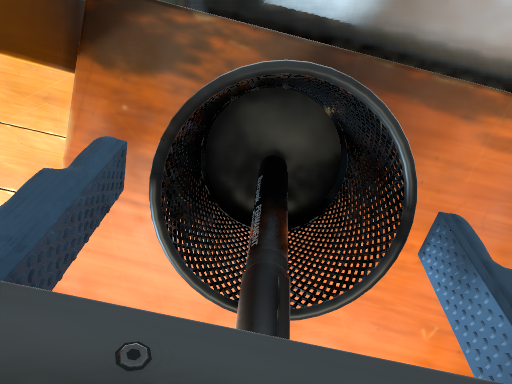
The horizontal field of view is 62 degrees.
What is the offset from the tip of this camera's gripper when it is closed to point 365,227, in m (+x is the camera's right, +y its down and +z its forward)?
(0.038, 0.012, 0.029)

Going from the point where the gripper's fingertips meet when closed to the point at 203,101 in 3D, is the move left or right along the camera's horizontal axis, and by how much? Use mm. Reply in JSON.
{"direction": "left", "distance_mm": 26}

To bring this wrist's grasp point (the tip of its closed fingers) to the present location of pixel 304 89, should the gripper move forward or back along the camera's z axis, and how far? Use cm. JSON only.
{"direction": "forward", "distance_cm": 5.6}

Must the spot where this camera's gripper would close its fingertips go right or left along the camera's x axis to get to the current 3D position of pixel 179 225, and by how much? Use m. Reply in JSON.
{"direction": "left", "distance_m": 0.039}

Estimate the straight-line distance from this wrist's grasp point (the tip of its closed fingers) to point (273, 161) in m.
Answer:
0.074

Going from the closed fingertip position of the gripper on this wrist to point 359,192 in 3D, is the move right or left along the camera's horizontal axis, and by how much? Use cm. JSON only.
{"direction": "right", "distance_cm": 4.1}

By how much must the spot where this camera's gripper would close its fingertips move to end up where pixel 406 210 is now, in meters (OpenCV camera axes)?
(0.044, 0.004, -0.006)

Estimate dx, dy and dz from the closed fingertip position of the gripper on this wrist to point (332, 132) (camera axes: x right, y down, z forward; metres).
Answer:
(0.034, -0.036, 0.083)

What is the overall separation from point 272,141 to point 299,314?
0.109 m

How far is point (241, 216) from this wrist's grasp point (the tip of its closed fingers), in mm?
95

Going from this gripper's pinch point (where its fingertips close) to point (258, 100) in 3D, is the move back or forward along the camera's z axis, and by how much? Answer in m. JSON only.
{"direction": "forward", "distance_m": 0.079}

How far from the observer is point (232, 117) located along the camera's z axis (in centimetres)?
23.4

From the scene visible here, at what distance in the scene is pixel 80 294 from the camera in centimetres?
26.2

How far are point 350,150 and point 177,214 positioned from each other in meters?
0.101

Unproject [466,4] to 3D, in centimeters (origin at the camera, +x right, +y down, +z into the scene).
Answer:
(7.5, -6.7, 15.1)

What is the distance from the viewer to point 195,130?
0.190 m

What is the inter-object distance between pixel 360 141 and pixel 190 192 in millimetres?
82

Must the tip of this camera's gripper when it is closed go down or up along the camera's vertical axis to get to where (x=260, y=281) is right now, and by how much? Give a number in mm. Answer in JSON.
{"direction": "down", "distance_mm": 27}

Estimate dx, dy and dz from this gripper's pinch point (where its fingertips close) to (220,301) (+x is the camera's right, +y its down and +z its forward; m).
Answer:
(-0.021, 0.037, 0.002)

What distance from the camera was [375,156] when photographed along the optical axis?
0.179m
